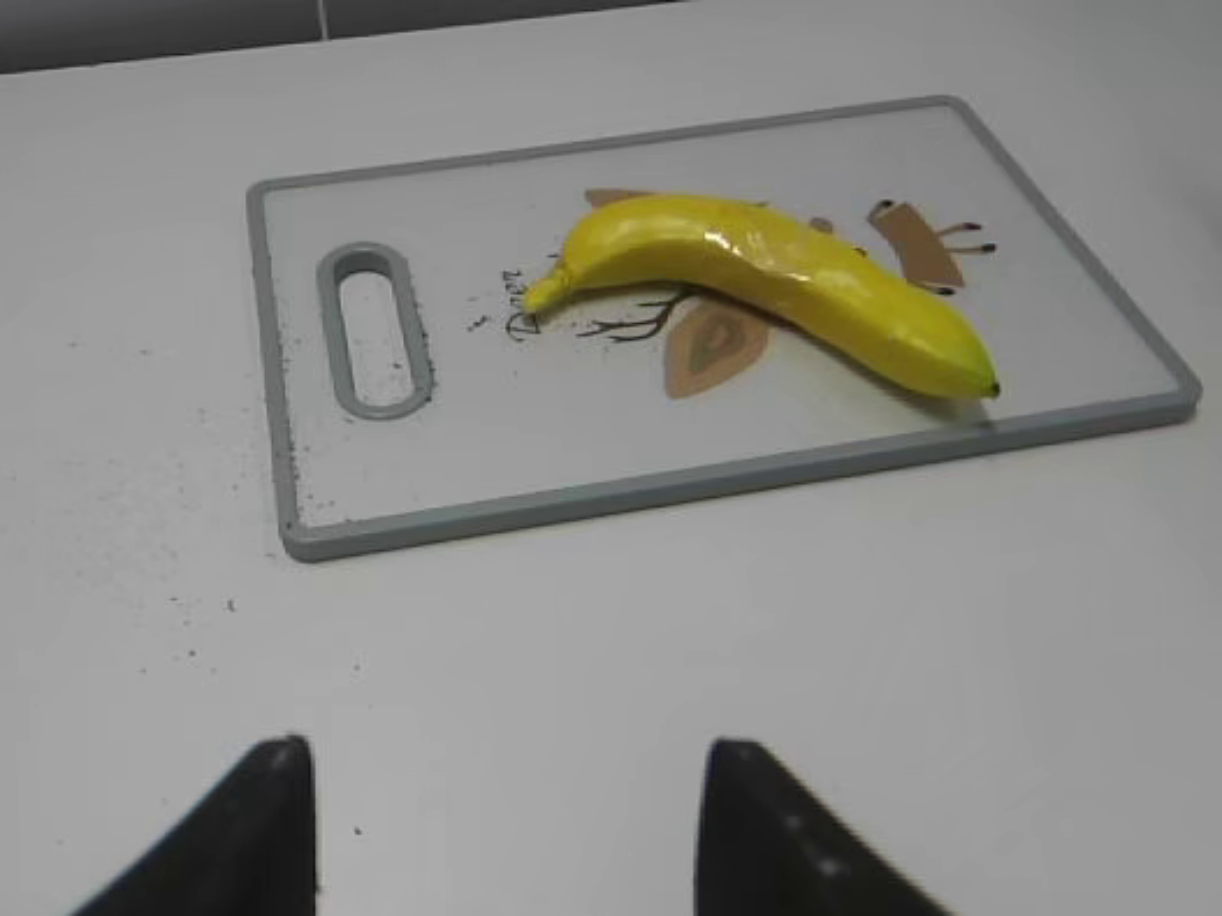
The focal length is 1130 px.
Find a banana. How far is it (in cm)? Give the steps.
Location: (770, 265)
Edge pixels: (564, 244), (973, 327)
Apparent span = √((973 − 564)² + (327 − 244)²) = 417 px
Physical span ≈ 16.4 cm
Distance = focal length × physical span ÷ apparent span = 1130 × 16.4 ÷ 417 = 44.4 cm
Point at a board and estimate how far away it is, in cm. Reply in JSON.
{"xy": [437, 513], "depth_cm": 41.8}
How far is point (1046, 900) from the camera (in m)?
0.327
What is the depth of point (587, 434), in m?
0.442
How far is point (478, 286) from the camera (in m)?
0.502
